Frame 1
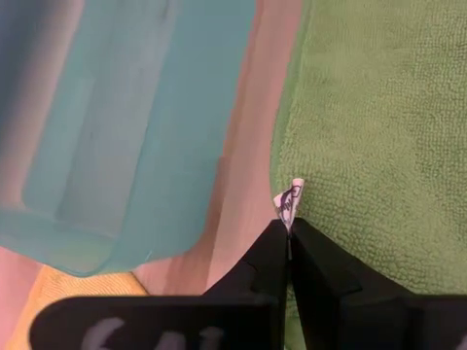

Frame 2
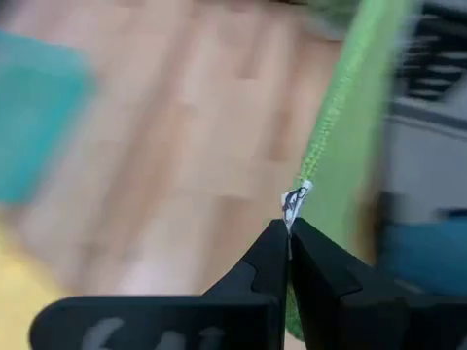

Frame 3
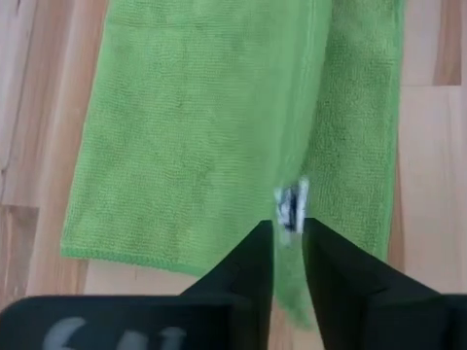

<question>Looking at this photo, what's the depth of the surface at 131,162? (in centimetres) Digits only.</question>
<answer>21.4</answer>
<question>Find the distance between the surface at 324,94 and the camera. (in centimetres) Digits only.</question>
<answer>18.9</answer>
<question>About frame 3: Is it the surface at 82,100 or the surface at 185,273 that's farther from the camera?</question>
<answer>surface at 82,100</answer>
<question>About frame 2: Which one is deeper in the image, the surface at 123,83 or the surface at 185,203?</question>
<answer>surface at 123,83</answer>
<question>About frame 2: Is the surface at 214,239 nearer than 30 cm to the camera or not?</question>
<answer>no</answer>
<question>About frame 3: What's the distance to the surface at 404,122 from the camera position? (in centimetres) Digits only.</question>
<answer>17.7</answer>
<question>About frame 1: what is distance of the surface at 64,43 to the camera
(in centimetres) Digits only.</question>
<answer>27.8</answer>
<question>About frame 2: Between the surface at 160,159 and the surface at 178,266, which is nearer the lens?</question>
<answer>surface at 178,266</answer>
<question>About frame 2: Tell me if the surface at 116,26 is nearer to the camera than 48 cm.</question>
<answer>no</answer>
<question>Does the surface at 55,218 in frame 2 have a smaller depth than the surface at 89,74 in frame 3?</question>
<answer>no</answer>
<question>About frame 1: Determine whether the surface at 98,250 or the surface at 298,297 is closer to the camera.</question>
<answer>surface at 298,297</answer>
